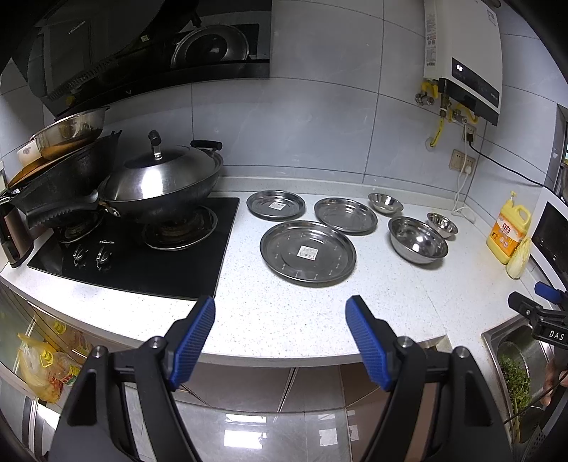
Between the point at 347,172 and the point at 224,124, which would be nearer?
the point at 224,124

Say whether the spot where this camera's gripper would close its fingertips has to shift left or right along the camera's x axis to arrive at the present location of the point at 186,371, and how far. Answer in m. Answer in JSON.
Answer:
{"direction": "left", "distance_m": 0.037}

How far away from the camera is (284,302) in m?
0.35

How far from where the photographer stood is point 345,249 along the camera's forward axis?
1.549ft

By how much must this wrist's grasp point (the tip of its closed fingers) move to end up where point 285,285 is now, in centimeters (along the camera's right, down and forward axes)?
(0.7, 4.9, 25.6)

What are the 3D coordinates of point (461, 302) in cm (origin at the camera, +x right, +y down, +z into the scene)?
(40.2, 14.3, 34.7)

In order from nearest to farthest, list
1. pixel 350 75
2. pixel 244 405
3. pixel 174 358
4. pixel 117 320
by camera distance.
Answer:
pixel 174 358 < pixel 117 320 < pixel 350 75 < pixel 244 405

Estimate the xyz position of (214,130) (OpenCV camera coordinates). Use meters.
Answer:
(-0.204, -0.330, 0.588)

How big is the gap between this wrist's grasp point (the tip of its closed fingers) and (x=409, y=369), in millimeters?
87

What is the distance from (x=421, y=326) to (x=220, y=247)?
0.43 meters

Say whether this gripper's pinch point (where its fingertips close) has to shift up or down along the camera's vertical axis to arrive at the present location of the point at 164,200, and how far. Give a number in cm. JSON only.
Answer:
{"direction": "up", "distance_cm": 10.1}

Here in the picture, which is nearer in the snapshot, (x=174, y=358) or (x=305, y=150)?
(x=174, y=358)

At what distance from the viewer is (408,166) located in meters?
0.66

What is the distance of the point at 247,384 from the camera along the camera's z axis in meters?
0.40

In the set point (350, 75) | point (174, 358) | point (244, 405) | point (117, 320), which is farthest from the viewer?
point (244, 405)

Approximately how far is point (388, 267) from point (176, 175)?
0.47 meters

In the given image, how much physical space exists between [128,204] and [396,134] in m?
0.77

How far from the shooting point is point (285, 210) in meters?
0.61

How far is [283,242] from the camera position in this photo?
481mm

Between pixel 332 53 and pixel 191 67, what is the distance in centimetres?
39.8

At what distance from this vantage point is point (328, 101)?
54.5 cm

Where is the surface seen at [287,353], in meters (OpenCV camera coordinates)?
(0.009, 0.163, 0.279)

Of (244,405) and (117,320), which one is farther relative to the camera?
(244,405)

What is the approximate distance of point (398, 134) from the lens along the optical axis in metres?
0.59

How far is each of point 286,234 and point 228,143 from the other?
0.35m

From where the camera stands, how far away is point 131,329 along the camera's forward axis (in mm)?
272

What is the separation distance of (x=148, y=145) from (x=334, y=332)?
756 millimetres
